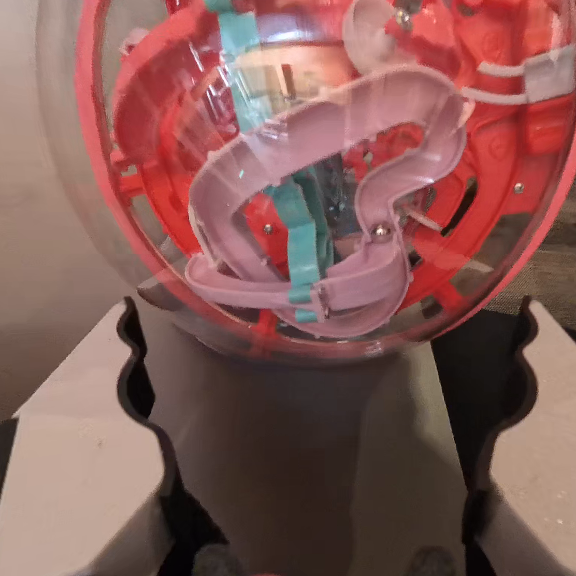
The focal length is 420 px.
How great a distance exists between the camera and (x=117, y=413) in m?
0.084

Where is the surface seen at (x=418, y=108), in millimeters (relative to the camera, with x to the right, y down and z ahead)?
(30, -40, 96)

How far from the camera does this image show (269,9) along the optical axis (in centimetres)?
9.8

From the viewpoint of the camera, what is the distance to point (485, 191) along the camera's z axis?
113mm

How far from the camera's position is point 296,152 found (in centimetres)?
9.6

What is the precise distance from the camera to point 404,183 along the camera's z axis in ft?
0.339

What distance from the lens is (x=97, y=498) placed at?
0.067m

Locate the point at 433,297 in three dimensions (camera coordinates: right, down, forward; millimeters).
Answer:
(44, 3, 121)

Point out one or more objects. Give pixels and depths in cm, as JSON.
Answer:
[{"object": "small steel ball", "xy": [380, 230], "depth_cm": 10.7}, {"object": "maze ball", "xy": [315, 104], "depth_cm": 9.2}]

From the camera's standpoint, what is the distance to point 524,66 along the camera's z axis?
105 millimetres

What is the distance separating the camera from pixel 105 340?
108mm
